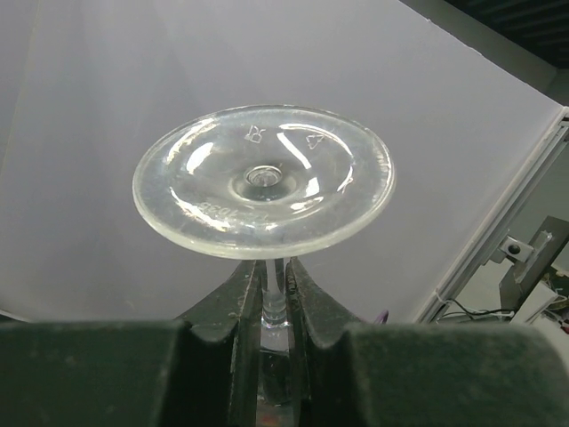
[request] Distance from the surface at x=247, y=165 to the surface at x=188, y=158, in mm? Roughly is fine. Don't use digits.
[reply] Nineteen millimetres
[request] Distance from the surface at x=478, y=85 to the surface at x=415, y=182, in mm? Roughly is fine. Don't use digits.
[reply] Two hundred twenty-one millimetres
[request] Distance from the surface at x=189, y=19 to the surface at x=90, y=80, in mm? Roughly is fine. Don't use digits.
[reply] Two hundred twenty-seven millimetres
[request] What depth does the camera see the surface at x=415, y=182 at, in mm? Roughly is fine. Don't use digits.
[reply] Seven hundred fifty-two millimetres
[request] Give the depth of the surface at x=90, y=80 relative to the camera. Give it in mm. Roughly is fine. Don't use digits.
[reply] Six hundred sixty-three millimetres
[request] how much further is the surface at x=189, y=19 than the surface at x=247, y=165 from the cam
Give it in mm. Roughly is fine. Don't use digits.
[reply] Five hundred seven millimetres
